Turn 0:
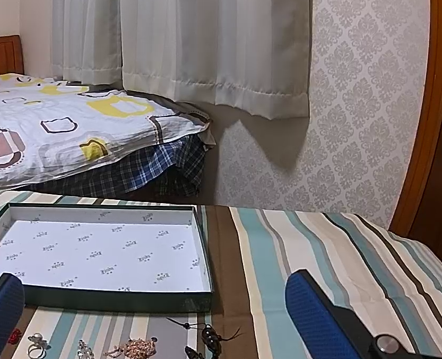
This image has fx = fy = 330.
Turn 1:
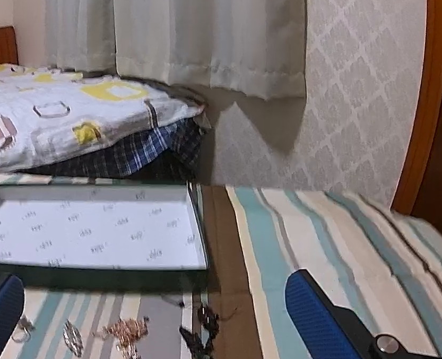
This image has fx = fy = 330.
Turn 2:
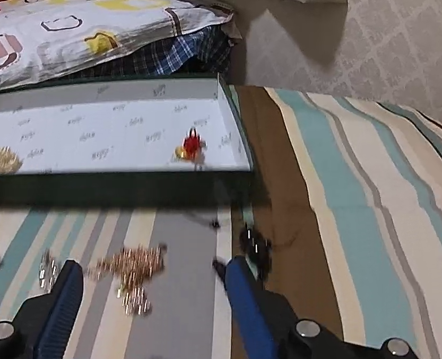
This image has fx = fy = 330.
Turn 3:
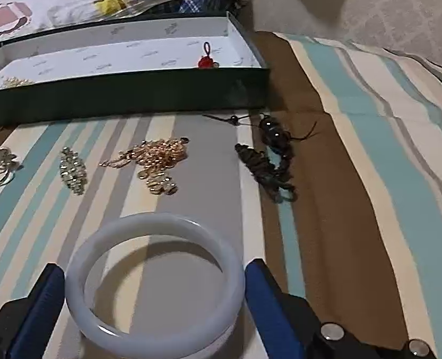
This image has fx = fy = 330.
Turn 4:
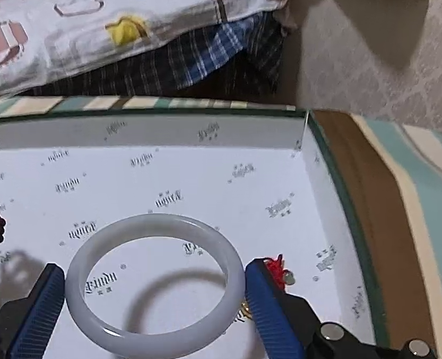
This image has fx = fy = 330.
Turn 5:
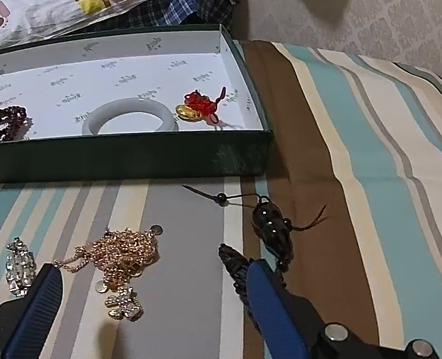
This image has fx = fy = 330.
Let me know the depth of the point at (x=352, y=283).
15.5 centimetres
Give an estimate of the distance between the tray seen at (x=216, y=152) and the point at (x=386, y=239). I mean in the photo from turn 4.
14.1 centimetres
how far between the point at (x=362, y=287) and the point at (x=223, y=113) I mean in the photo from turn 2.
24.7 centimetres
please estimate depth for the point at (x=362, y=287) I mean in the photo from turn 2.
19.7 centimetres
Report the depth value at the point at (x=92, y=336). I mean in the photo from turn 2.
15.5 centimetres
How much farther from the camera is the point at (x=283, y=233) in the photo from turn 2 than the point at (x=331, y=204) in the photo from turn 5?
3.8 centimetres
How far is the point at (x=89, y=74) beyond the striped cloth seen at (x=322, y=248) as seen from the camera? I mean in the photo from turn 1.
98.7 centimetres
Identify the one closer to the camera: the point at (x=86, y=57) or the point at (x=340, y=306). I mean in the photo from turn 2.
The point at (x=340, y=306)
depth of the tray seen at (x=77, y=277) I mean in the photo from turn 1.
31.3 centimetres
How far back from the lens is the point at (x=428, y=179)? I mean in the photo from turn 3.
20.0 centimetres
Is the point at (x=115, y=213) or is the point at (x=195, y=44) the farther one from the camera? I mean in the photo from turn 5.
The point at (x=195, y=44)
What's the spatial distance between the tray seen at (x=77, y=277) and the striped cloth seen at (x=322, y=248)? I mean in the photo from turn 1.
33.3 centimetres
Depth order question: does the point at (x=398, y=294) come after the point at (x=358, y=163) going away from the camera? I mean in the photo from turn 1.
No
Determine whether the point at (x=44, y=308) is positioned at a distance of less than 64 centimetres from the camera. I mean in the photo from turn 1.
Yes
